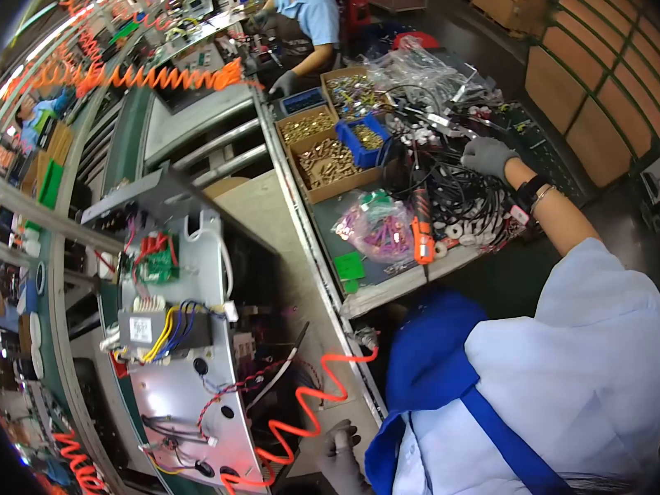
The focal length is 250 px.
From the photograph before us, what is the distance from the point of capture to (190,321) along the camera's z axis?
276 millimetres

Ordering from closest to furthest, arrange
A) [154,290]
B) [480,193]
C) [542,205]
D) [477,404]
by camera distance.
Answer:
1. [477,404]
2. [542,205]
3. [154,290]
4. [480,193]

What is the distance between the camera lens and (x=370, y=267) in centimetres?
60.7

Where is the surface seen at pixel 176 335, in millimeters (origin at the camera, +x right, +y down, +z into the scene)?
(-185, 107, 251)

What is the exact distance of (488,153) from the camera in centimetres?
35.8

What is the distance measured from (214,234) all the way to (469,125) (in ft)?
2.550

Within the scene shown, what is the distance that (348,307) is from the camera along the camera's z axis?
589 millimetres

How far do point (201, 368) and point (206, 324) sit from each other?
0.258 ft

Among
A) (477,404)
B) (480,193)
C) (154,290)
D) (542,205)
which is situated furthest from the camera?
(480,193)

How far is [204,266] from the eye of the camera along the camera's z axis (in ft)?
1.222

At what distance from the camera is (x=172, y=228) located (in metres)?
0.399

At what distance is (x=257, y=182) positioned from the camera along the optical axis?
0.771 metres

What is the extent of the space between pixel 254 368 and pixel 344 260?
333 mm

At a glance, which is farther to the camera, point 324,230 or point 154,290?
point 324,230

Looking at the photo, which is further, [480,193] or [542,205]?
[480,193]

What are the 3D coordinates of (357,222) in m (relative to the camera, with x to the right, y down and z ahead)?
(0.069, -0.062, 0.623)

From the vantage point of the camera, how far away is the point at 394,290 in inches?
23.35

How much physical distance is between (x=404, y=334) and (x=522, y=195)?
40.9cm

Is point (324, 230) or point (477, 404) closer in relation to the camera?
point (477, 404)

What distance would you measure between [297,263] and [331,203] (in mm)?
182

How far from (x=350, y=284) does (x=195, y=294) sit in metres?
0.354

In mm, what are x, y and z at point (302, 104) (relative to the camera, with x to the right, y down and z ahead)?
(-97, -479, 752)

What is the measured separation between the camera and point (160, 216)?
1.308 ft
